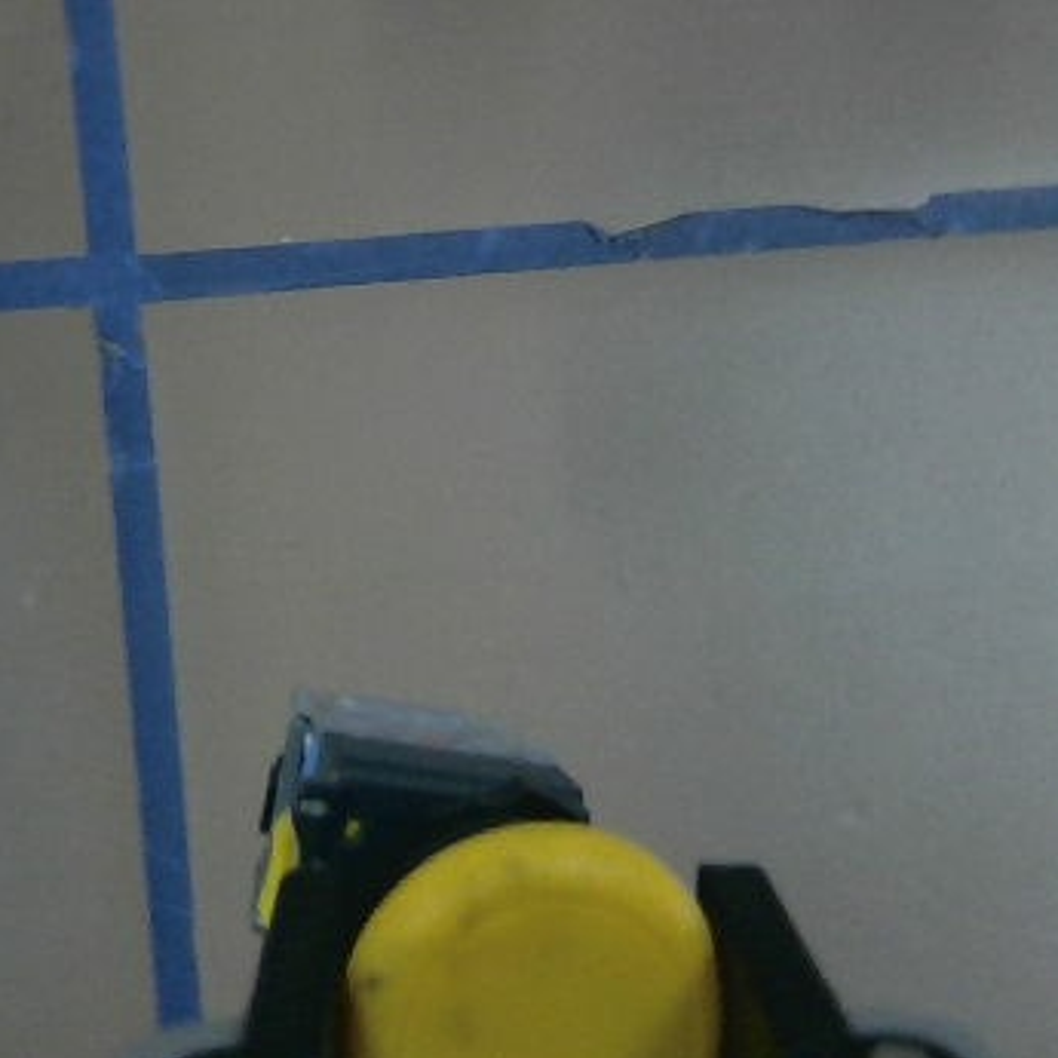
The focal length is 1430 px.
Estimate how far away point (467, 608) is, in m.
0.325
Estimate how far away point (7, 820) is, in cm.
31.1
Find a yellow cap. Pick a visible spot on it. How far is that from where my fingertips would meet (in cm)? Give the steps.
Where the fingertips would meet: at (518, 952), depth ~ 16.0 cm
Yellow cap: at (535, 1013), depth ~ 13.5 cm
Ahead = object depth - fingertip depth = 13.5 - 16.0 = -2.5 cm
Right of the fingertips ~ 0.0 cm
Down from the fingertips ~ -0.3 cm
Straight-line distance = sqrt(ahead**2 + right**2 + down**2) = sqrt((-2.5)**2 + 0.0**2 + (-0.3)**2) = 2.5 cm
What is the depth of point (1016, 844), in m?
0.364
